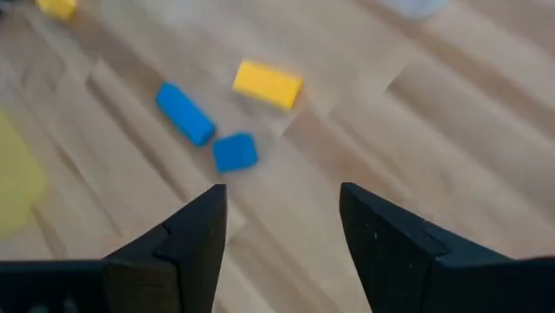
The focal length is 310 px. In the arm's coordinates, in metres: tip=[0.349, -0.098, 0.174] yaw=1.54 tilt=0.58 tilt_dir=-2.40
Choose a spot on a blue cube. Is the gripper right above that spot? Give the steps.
Blue cube: pixel (234, 150)
Where the gripper would land: (355, 173)
Gap right in the image ≈ -0.105 m
Gap up in the image ≈ 0.021 m
Image right, in the arm's axes = (cos(yaw), sin(yaw)) = (cos(1.54), sin(1.54)) = (0.031, 1.000)
Image up, in the arm's axes = (-sin(yaw), cos(yaw)) = (-1.000, 0.031)
Move = gap right · image right + gap up · image up = -0.105 · (0.031, 1.000) + 0.021 · (-1.000, 0.031) = (-0.024, -0.104) m
New position = tip + move = (0.349, -0.098) + (-0.024, -0.104) = (0.325, -0.202) m
Length of the move = √((-0.024)² + (-0.104)²) = 0.107 m
Lined up (within 0.02 m)? 0.107 ≥ 0.02, so no
